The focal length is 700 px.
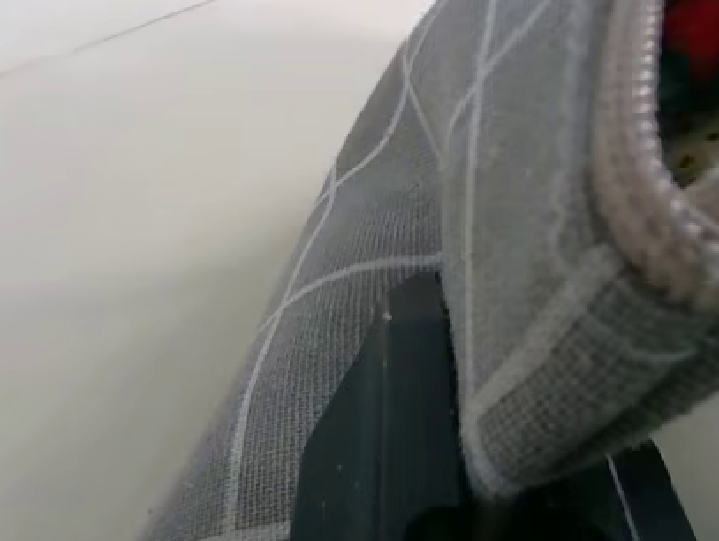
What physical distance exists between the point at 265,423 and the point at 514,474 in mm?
40

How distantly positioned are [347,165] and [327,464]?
9.3cm

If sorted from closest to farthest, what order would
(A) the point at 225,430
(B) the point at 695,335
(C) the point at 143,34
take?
(B) the point at 695,335 < (A) the point at 225,430 < (C) the point at 143,34

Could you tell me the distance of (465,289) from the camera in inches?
2.69

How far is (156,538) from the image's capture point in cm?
9.3

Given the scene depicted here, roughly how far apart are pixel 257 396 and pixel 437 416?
0.042 metres

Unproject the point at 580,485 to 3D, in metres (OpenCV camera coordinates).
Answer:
(0.019, 0.019, 0.060)

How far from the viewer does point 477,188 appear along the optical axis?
0.072m

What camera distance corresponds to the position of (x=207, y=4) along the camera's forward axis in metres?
0.314

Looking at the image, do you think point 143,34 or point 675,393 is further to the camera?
point 143,34

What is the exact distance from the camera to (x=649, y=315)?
0.054 metres

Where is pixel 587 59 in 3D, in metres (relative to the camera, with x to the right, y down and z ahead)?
(0.021, -0.019, 0.062)

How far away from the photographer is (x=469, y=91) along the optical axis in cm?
8.4

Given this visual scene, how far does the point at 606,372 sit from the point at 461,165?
3.2cm

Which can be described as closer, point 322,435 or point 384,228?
point 322,435

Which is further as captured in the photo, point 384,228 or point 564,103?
point 384,228

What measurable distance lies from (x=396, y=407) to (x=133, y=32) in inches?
10.52

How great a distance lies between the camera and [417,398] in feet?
0.206

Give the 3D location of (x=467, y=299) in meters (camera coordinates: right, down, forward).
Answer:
(0.010, 0.003, 0.067)

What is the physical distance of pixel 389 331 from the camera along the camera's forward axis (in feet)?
0.232

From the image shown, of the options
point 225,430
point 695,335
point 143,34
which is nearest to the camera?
point 695,335

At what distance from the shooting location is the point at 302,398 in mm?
91

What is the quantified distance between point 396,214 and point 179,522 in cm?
5.3
